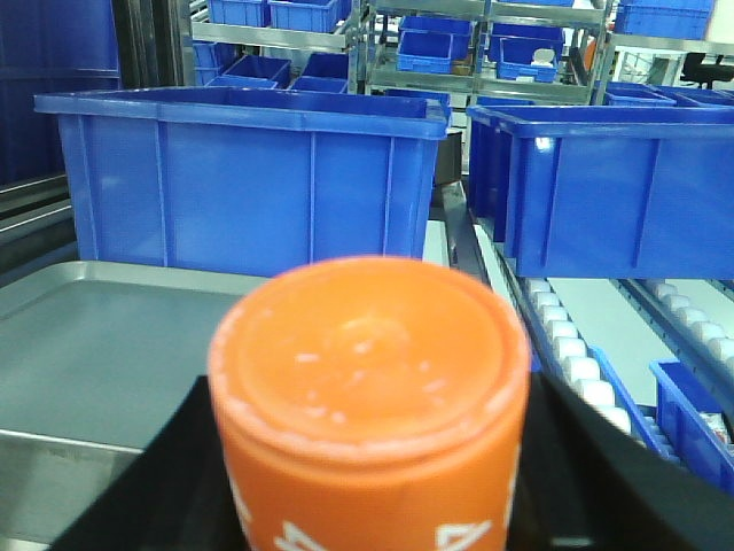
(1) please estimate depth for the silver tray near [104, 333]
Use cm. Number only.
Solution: 44.0
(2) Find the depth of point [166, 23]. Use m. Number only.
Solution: 0.891
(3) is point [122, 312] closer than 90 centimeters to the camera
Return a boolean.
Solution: True
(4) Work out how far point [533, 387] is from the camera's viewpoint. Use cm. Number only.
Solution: 11.4
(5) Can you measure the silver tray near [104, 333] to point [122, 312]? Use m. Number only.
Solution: 0.038
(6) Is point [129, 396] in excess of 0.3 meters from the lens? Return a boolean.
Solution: True
